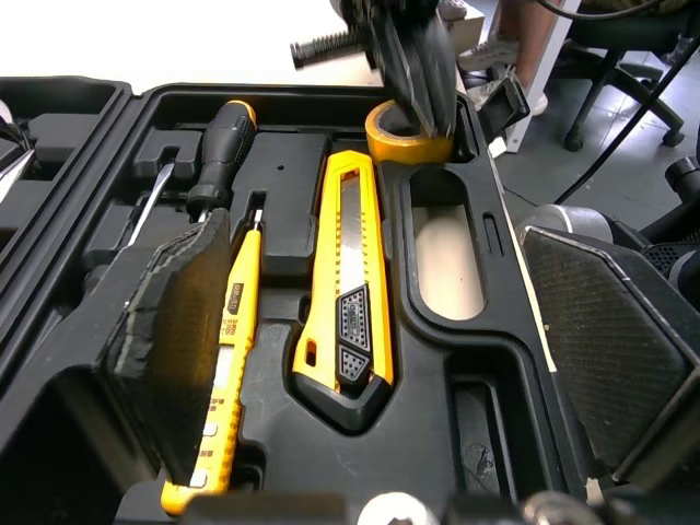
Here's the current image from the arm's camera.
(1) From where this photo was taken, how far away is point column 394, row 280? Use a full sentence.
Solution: Point column 394, row 280 lies at roughly 176 millimetres from the camera.
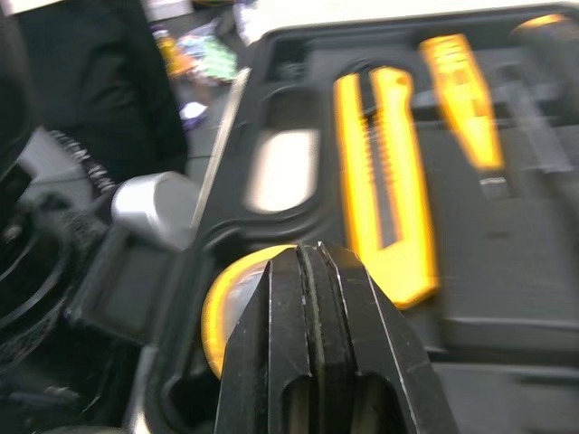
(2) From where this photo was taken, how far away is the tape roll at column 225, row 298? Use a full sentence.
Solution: The tape roll at column 225, row 298 lies at roughly 109 millimetres from the camera.
